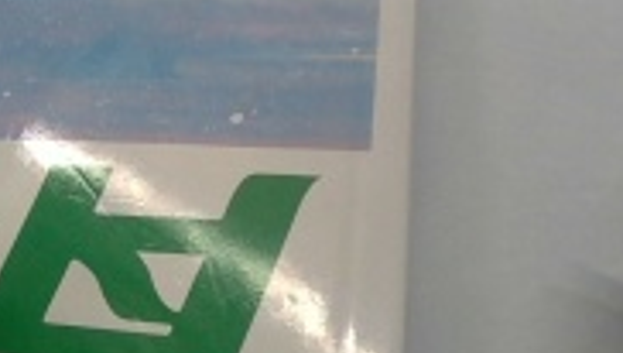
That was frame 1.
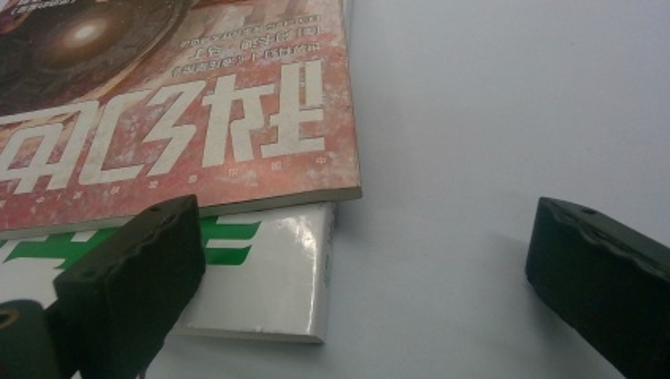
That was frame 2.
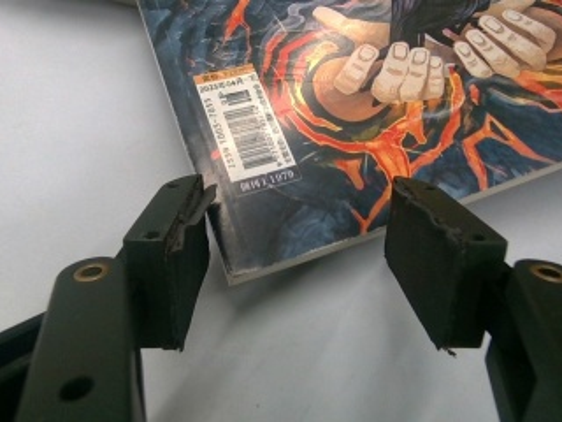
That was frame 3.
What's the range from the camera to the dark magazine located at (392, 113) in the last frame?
4.5 in.

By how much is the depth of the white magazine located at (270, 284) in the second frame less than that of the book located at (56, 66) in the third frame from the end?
0.9 in.

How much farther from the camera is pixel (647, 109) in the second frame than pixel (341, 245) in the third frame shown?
0.9 in.

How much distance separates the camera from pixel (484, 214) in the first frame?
4.5 in.

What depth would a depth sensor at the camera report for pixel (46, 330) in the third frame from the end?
3.6 in.

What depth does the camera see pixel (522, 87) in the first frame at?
4.9 in.

